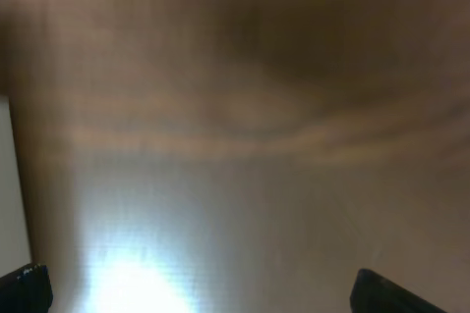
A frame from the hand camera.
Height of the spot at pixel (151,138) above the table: 0.0 inches
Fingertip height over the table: 5.0 inches
